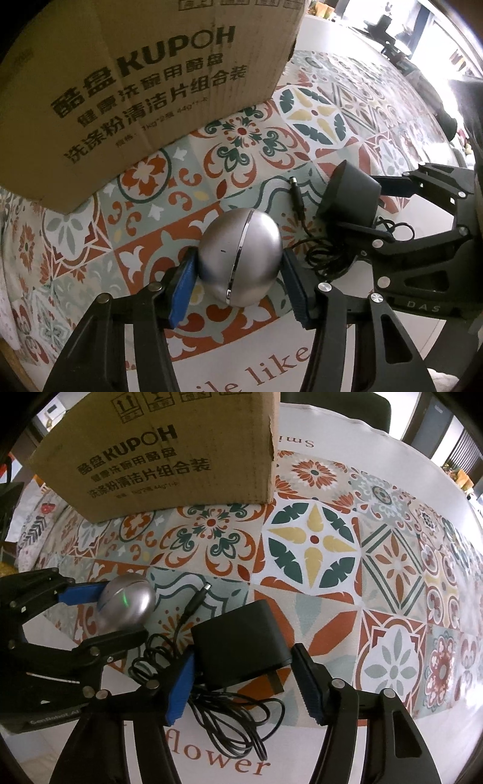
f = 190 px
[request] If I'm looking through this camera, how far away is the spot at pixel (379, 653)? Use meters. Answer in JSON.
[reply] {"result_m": 0.117}
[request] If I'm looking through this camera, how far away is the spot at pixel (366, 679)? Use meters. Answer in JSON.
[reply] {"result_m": 0.113}
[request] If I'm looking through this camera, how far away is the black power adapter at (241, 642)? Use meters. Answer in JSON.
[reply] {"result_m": 0.104}
